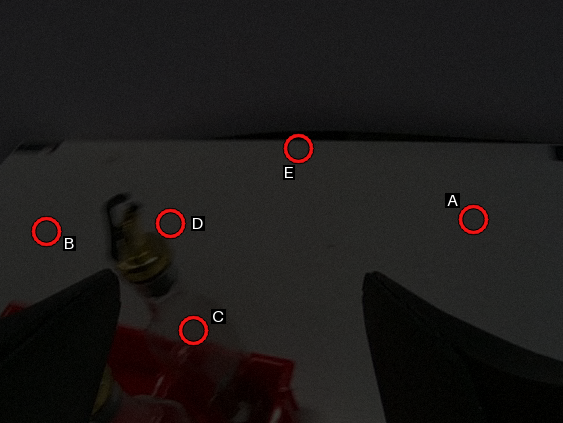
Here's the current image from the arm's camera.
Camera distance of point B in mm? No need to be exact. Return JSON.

{"value_mm": 721}

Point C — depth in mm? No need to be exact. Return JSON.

{"value_mm": 310}

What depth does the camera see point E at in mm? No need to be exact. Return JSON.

{"value_mm": 744}

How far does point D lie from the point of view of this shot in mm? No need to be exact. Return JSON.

{"value_mm": 680}

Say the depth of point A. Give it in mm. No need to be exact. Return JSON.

{"value_mm": 583}

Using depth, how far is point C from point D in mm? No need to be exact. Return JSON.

{"value_mm": 390}

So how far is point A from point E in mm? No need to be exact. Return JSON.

{"value_mm": 292}

